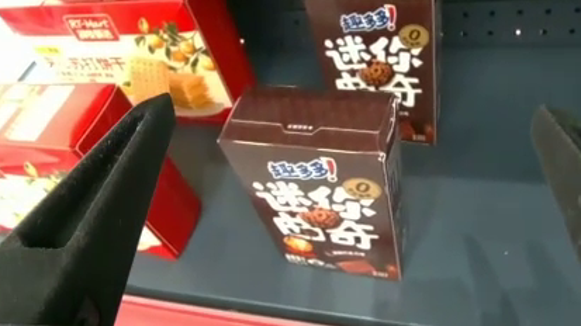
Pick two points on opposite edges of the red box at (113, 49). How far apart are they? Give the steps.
Real size ≈ 19.8 cm
Endpoints: (39, 55), (239, 40)
Apparent size = √((239 - 39)² + (55 - 40)²) = 201 px
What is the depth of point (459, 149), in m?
0.398
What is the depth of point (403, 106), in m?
0.377
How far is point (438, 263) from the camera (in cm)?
33.7
